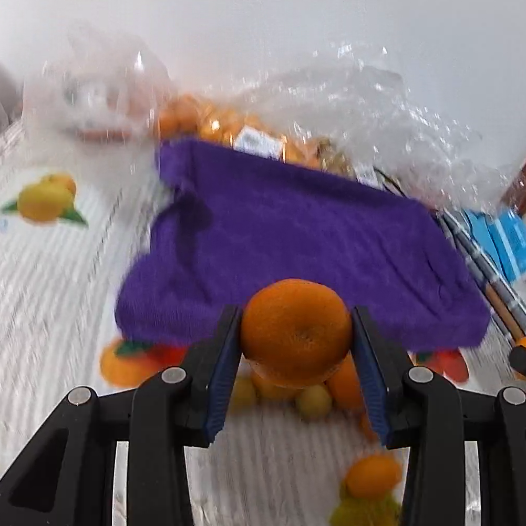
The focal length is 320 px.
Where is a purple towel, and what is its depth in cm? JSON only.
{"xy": [244, 224], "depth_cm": 30.3}
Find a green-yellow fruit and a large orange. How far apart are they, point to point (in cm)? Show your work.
Green-yellow fruit: at (314, 401), depth ≈ 18.3 cm
Large orange: at (296, 323), depth ≈ 10.0 cm
Offset in the image plane ≈ 7.9 cm
Depth offset = 18.3 − 10.0 = 8.3 cm
Distance = √(offset in the image plane² + depth offset²) = √(7.9² + 8.3²) = 11.5 cm
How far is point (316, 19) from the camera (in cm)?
39.2
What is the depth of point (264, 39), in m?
0.40
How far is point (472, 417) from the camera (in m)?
0.06
